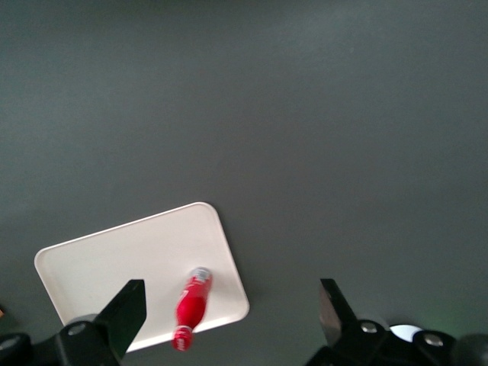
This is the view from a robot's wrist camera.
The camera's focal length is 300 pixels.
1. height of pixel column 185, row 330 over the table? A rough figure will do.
7 inches
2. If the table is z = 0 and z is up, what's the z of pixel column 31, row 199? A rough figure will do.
0 inches
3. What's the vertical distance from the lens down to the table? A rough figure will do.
21 inches
